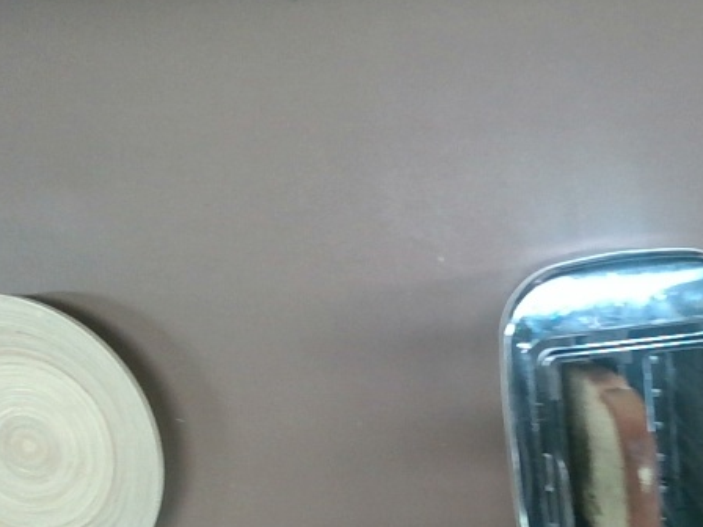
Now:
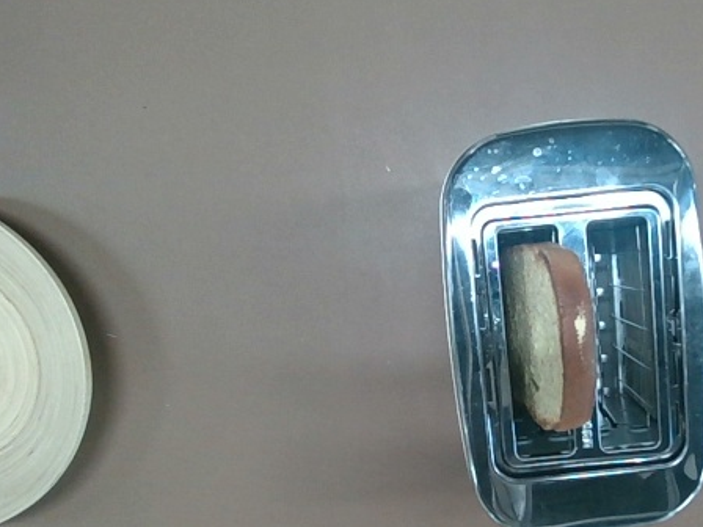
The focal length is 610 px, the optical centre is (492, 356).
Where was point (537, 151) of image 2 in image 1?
[598, 286]
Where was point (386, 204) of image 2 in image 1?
[440, 294]
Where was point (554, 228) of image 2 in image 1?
[615, 358]
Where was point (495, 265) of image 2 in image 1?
[556, 395]
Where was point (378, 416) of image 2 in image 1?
[435, 497]
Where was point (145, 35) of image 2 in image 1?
[208, 138]
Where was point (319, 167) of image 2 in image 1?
[374, 259]
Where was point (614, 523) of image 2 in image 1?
out of view
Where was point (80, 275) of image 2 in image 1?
[150, 364]
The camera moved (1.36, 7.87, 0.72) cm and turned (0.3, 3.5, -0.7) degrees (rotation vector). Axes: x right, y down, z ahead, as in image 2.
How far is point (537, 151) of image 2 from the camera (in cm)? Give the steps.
In image 1: (598, 286)
Lens distortion: small
With the camera's turn undone = (598, 286) rotated by (-0.3, -3.5, 0.7) degrees = (561, 291)
Parallax in y = 291 − 151 = 140 px
Pixels from centre = 291 − 356 = -65 px
Depth = (focal length × move down − pixels from centre × move ahead) ÷ parallax = (610 × 7.87 − (-65) × 0.72) ÷ 140 = (4800.7 − (-46.8)) ÷ 140 = 4847.5 ÷ 140 = 34.6 cm
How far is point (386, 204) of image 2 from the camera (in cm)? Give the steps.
In image 1: (440, 294)
Lens distortion: small
With the camera's turn undone = (440, 294) rotated by (-0.3, -3.5, 0.7) degrees = (403, 296)
Parallax in y = 296 − 204 = 92 px
Pixels from centre = 296 − 356 = -60 px
Depth = (focal length × move down − pixels from centre × move ahead) ÷ parallax = (610 × 7.87 − (-60) × 0.72) ÷ 92 = (4800.7 − (-43.2)) ÷ 92 = 4843.9 ÷ 92 = 52.7 cm
